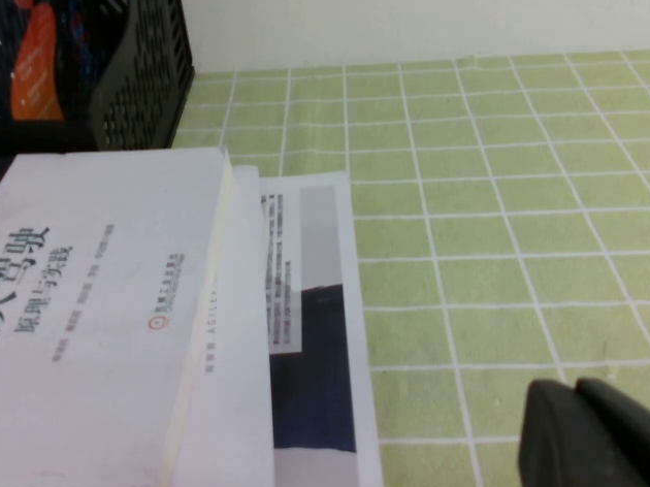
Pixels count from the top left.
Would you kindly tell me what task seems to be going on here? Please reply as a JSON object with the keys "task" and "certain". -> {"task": "unclear; nothing is visibly being held or moved, though the scene may be set up for handling the book or printed material", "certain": false}
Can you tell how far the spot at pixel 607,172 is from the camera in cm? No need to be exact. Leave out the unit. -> 42
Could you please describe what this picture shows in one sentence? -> A white book with Chinese text on its cover lies on top of other printed material on a green surface with a white grid, with a black basket at the upper left and a dark, blurry object at the lower right.
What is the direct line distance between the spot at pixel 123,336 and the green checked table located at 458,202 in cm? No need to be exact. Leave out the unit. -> 25
